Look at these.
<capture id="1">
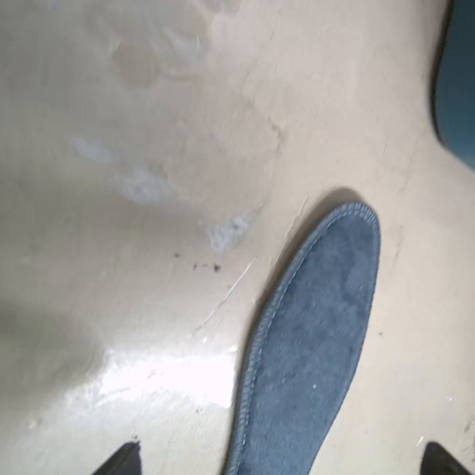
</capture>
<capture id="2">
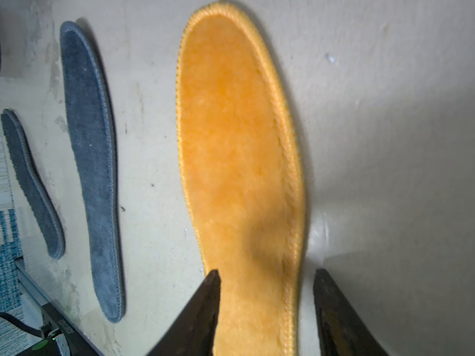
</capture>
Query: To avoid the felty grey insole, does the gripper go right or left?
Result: Right
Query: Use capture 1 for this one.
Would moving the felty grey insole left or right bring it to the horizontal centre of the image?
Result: Left
